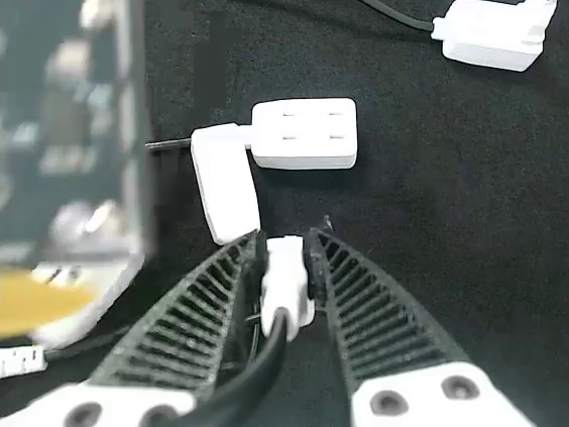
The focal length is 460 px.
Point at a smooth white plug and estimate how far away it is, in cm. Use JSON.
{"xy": [285, 286], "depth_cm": 11.9}
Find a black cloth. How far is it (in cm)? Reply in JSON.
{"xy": [504, 199], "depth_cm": 22.9}
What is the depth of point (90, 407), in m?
0.074
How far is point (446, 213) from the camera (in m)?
0.224
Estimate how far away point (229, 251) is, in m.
0.123
